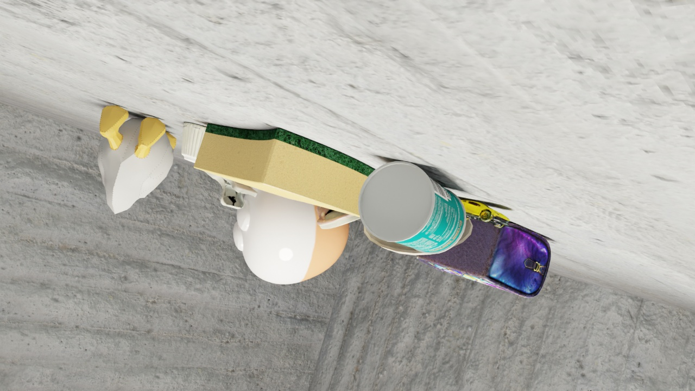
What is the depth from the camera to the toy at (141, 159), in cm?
104.3
